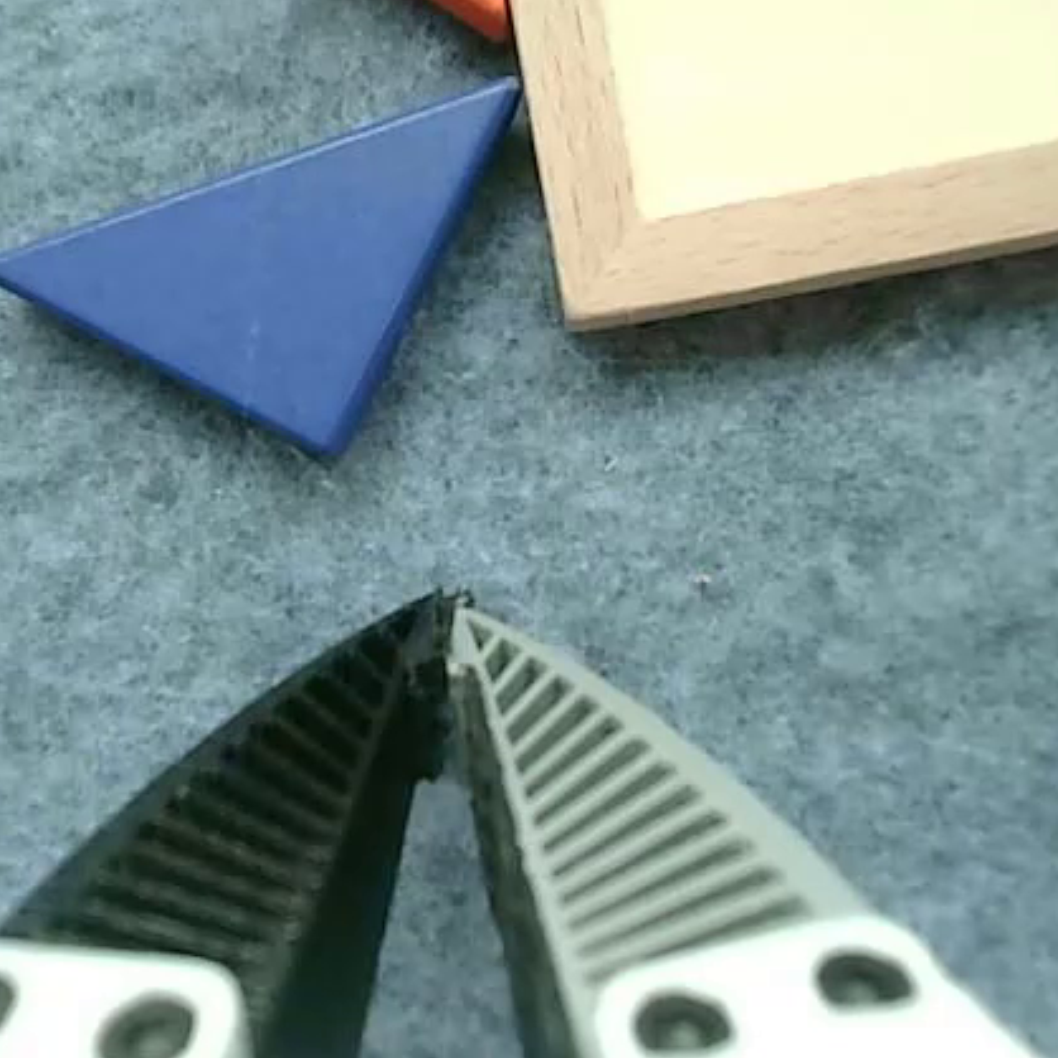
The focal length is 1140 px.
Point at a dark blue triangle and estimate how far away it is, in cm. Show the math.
Position in the image: (267, 284)
Opposite edges: (246, 171), (344, 448)
Span in the image = sqrt((344 - 246)**2 + (448 - 171)**2) = 294 px
Real span ~ 3.3 cm
Distance from the camera = focal length * real span / span in the image = 1140 * 3.3 / 294 = 12.8 cm
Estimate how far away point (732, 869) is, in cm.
8.5
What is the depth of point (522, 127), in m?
0.14
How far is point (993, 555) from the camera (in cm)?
12.9
